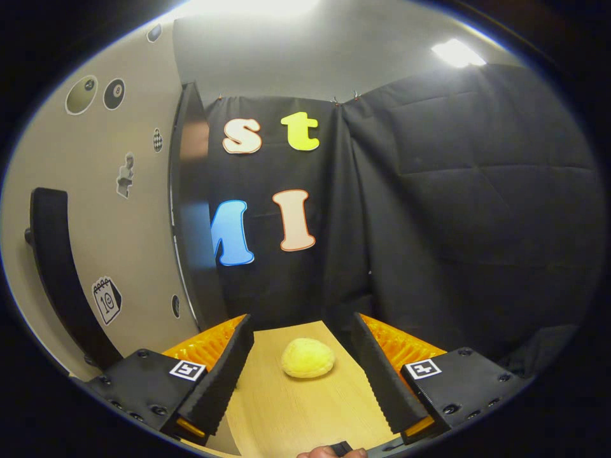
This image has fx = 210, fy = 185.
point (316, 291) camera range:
99.9 centimetres.
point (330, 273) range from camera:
97.2 centimetres.
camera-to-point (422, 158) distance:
66.3 centimetres.
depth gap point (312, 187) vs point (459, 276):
42.9 centimetres.
